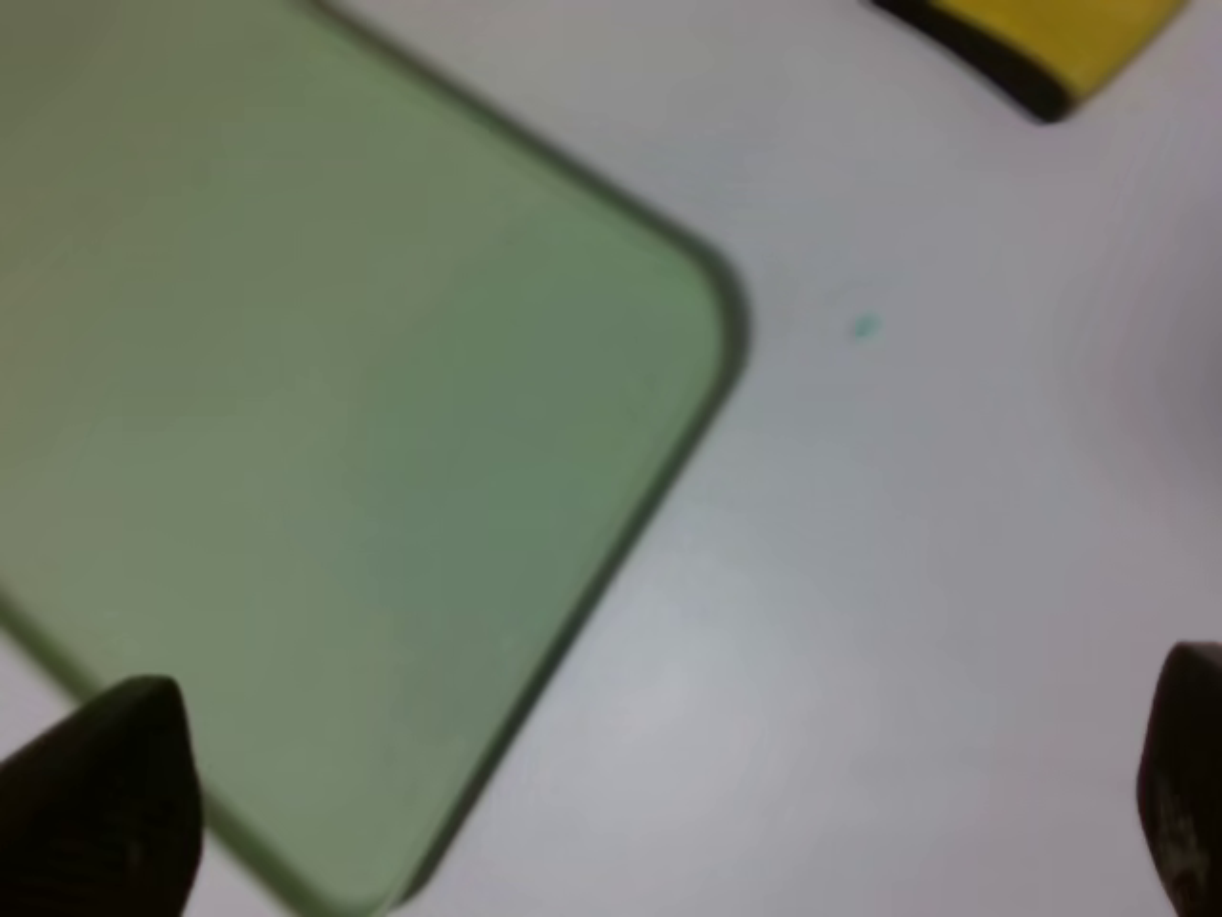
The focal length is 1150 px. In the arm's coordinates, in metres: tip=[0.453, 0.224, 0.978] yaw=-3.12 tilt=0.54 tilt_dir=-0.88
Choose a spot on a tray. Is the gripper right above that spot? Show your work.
Tray: at (346, 383)
Where the gripper would land: (909, 573)
Error right in the image ≈ -0.200 m
Error up in the image ≈ 0.064 m
Image right, in the arm's axes = (cos(yaw), sin(yaw)) = (cos(-3.12), sin(-3.12)) = (-1.000, -0.022)
Image up, in the arm's axes = (-sin(yaw), cos(yaw)) = (0.022, -1.000)
Move = error right * image right + error up * image up = -0.200 * (-1.000, -0.022) + 0.064 * (0.022, -1.000) = (0.201, -0.060) m
New position = tip + move = (0.453, 0.224) + (0.201, -0.060) = (0.654, 0.164) m
Length of the move = sqrt(0.201^2 + (-0.060)^2) = 0.210 m
Lined up (within 0.02 m)? 0.210 >= 0.02, so no
